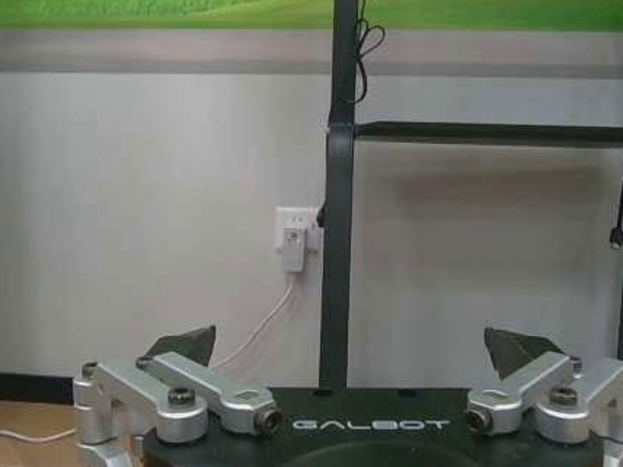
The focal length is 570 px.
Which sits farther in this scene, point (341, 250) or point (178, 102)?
point (178, 102)

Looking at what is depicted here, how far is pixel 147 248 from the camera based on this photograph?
3.796 ft

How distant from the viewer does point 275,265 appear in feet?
3.72

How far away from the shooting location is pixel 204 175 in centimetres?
112.3

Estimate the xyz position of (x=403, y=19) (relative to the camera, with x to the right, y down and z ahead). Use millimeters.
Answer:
(173, -401, 1042)

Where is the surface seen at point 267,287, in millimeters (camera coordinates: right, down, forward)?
(-87, 106, 1142)

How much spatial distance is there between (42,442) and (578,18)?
4.109 feet

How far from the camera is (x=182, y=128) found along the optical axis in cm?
111.4

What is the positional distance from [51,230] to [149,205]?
0.21 m

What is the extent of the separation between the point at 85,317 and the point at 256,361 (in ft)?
1.21

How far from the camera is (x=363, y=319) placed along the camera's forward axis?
1.13 metres

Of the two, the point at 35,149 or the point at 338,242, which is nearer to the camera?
the point at 338,242

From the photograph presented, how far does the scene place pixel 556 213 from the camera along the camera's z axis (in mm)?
1063

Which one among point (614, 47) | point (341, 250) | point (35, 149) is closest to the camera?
point (341, 250)

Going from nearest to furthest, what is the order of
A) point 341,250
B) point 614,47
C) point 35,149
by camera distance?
1. point 341,250
2. point 614,47
3. point 35,149

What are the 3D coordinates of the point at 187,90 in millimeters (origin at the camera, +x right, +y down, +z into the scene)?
(-242, -279, 1103)

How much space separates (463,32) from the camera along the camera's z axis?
1034 millimetres

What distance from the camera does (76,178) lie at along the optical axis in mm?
1151

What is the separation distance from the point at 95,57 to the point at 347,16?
0.52 m

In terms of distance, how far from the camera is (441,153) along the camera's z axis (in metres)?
1.06

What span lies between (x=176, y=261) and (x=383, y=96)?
0.52 meters

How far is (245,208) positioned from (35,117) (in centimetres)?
46.3
